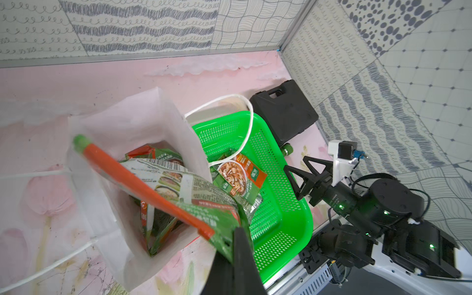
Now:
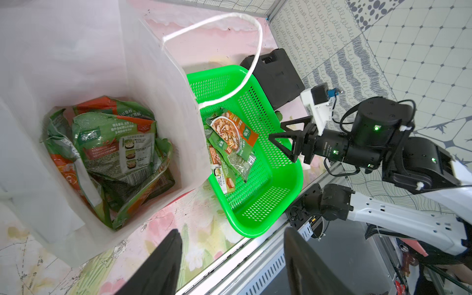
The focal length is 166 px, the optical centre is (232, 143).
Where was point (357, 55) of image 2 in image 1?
[374, 81]
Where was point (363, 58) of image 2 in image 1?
[382, 84]
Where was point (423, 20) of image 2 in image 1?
[446, 44]
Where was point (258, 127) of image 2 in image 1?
[267, 165]
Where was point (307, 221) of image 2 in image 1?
[325, 263]
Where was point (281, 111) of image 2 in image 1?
[291, 144]
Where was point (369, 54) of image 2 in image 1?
[387, 79]
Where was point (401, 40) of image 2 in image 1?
[423, 64]
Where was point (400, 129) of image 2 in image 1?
moved
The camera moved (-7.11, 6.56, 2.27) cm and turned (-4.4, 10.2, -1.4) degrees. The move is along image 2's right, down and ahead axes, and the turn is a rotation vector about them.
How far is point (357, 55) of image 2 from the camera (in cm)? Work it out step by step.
Match in image 1: (374, 81)
Lens distortion: small, but non-square pixels can throw off triangulation
Depth by eye ≈ 60.4 cm
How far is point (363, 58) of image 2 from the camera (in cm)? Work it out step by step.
Match in image 1: (382, 84)
Lens distortion: small, but non-square pixels can throw off triangulation
Depth by eye ≈ 59.1 cm
